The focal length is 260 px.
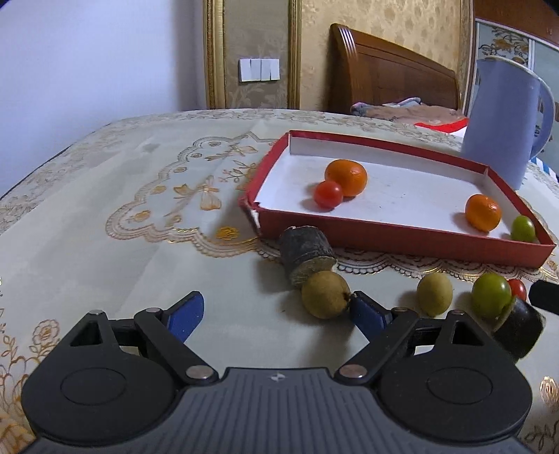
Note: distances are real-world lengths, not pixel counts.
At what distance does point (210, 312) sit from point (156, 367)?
0.100 meters

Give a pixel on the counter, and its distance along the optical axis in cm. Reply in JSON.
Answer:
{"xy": [105, 244], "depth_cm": 20.3}

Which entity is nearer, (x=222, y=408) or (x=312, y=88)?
(x=222, y=408)

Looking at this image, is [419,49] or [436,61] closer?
[419,49]

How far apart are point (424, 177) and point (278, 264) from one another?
0.829 feet

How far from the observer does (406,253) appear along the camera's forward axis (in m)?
0.193

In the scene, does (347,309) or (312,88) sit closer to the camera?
(347,309)

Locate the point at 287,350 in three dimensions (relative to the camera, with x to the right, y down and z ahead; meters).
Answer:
(0.006, 0.066, 0.136)

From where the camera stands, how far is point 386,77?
46.68 inches

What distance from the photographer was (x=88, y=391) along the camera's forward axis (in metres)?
0.042

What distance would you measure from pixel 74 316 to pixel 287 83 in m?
1.083

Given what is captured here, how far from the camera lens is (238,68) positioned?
81.1cm

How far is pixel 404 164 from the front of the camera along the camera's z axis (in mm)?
328

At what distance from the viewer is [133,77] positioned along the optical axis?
68.1cm

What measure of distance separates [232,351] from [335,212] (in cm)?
16.0

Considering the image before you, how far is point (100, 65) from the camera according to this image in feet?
1.889

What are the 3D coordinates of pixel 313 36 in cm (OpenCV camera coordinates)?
(16.5, -88.4, 93.3)

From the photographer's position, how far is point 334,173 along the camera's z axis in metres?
0.251
